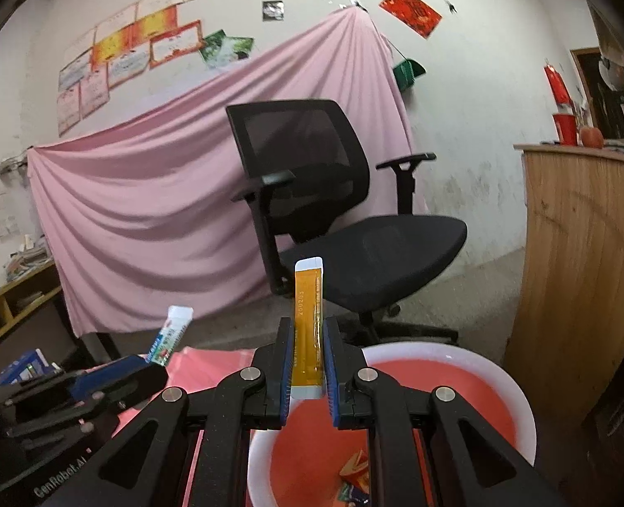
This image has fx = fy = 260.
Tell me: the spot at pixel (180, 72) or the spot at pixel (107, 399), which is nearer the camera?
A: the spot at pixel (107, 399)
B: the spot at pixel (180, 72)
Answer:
A
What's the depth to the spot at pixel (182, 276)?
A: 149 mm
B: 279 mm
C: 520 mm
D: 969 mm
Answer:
D
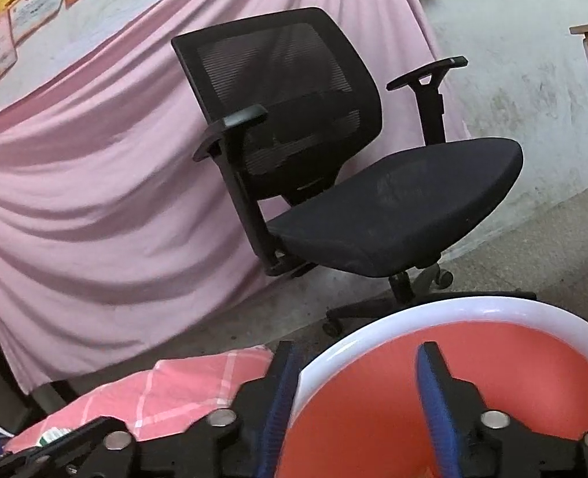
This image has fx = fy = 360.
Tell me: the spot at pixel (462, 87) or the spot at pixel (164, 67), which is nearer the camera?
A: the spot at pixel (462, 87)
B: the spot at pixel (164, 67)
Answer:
B
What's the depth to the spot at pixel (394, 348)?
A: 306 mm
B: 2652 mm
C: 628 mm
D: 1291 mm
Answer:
A
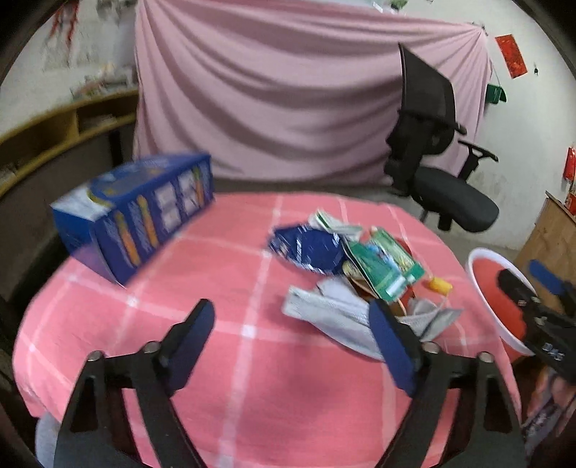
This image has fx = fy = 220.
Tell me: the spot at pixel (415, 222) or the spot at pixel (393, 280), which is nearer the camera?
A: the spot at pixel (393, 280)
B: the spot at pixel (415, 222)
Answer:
A
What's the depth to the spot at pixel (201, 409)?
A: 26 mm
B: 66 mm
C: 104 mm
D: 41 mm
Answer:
C
